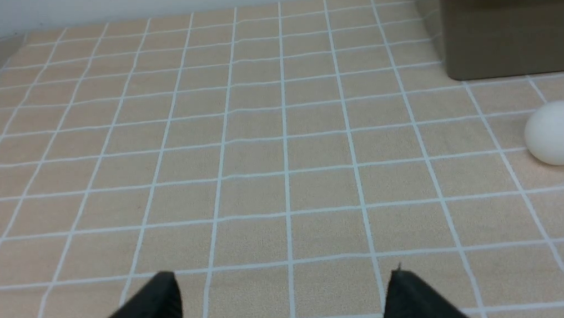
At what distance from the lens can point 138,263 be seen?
11.52 inches

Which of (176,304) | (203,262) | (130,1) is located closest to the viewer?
(176,304)

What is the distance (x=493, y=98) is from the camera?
0.380 meters

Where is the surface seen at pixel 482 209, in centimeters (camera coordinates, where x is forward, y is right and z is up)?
(29.4, 11.7, -3.0)

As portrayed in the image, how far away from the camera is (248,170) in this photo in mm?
343

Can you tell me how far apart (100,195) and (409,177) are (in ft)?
0.681

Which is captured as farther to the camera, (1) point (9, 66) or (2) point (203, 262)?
(1) point (9, 66)

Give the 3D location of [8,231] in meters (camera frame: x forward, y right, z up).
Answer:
(0.323, -0.178, -0.047)

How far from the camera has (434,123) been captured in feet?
1.173

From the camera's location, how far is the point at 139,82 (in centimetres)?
45.7

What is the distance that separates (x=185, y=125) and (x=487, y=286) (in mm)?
248

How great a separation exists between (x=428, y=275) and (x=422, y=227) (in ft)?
0.106

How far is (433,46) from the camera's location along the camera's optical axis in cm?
43.9

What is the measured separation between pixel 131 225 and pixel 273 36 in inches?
10.12

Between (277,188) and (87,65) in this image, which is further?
(87,65)

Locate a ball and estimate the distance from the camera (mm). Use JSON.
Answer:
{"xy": [560, 132], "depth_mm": 307}

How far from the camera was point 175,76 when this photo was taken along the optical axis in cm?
45.8

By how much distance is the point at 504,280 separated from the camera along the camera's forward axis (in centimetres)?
25.7
